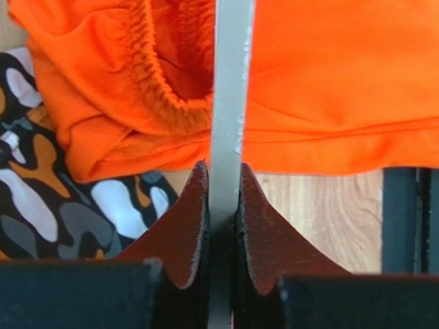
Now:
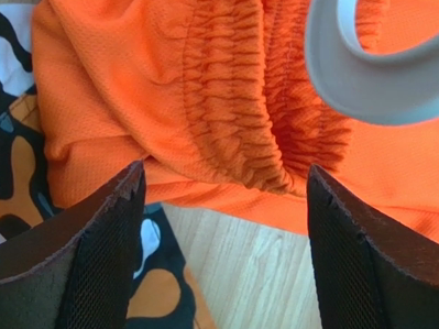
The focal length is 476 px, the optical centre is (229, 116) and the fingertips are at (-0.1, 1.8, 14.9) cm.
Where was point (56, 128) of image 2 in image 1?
[58, 120]
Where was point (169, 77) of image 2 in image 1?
[119, 65]
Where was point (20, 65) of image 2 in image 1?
[30, 87]
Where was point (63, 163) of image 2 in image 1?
[70, 145]
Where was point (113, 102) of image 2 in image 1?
[84, 91]
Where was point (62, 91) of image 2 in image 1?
[54, 93]
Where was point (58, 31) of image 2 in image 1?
[42, 53]
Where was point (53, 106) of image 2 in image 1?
[53, 105]
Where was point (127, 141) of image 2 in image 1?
[104, 118]
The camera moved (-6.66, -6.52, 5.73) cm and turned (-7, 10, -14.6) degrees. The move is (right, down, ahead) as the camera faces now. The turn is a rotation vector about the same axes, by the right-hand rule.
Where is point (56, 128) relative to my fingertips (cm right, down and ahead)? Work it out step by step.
Match in image 1: (58, 120)
Lens distortion: small
With the camera's turn undone = (58, 120) rotated by (7, -10, 14.6) degrees = (-32, 1)
Disparity in y = 1 - 128 = -127 px
Pixels from centre = 1 - 116 = -115 px
Depth = (focal length * move down - pixels from centre * move ahead) / disparity = (476 * (-6.52) - (-115) * 5.73) / (-127) = (-3103.52 - (-658.95)) / (-127) = -2444.57 / (-127) = 19.2 cm
Right of the camera = (x - centre x) * depth / focal length = (56 - 229) * 19.2 / 476 = -7.0 cm
Down from the camera = (y - centre y) * depth / focal length = (128 - 116) * 19.2 / 476 = 0.5 cm
From the fingertips = (right, down, depth) - fingertips = (-7.0, 0.5, 19.2) - (-0.1, 1.8, 14.9) = (-6.9, -1.3, 4.3) cm
Between the fingers? no
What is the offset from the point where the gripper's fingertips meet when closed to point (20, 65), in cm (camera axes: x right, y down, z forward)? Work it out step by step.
Match in image 1: (30, 87)
Lens distortion: small
With the camera's turn undone = (30, 87) rotated by (7, -10, 14.6) degrees = (-58, -44)
Disparity in y = -44 - 65 = -109 px
Pixels from centre = -44 - 116 = -160 px
Depth = (focal length * move down - pixels from centre * move ahead) / disparity = (476 * (-6.52) - (-160) * 5.73) / (-109) = (-3103.52 - (-916.8)) / (-109) = -2186.72 / (-109) = 20.1 cm
Right of the camera = (x - centre x) * depth / focal length = (20 - 229) * 20.1 / 476 = -8.8 cm
Down from the camera = (y - centre y) * depth / focal length = (65 - 116) * 20.1 / 476 = -2.2 cm
From the fingertips = (right, down, depth) - fingertips = (-8.8, -2.2, 20.1) - (-0.1, 1.8, 14.9) = (-8.7, -4.0, 5.2) cm
Between the fingers? no
